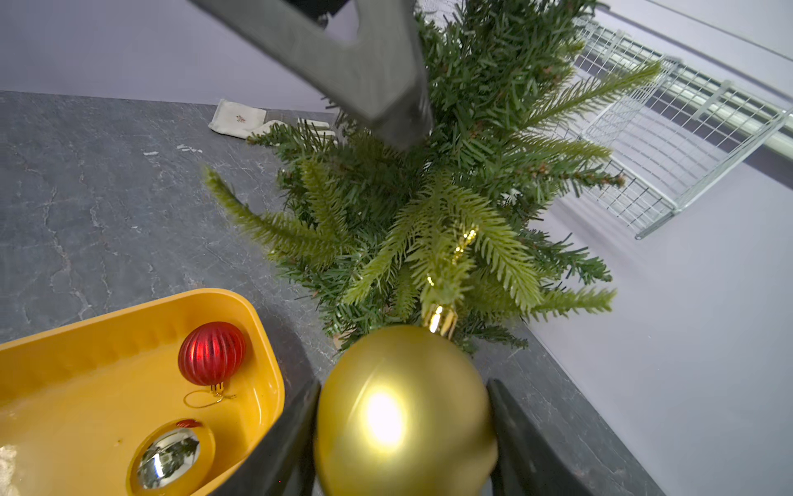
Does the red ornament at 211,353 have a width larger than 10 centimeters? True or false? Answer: false
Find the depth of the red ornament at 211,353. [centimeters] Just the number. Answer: 26.4
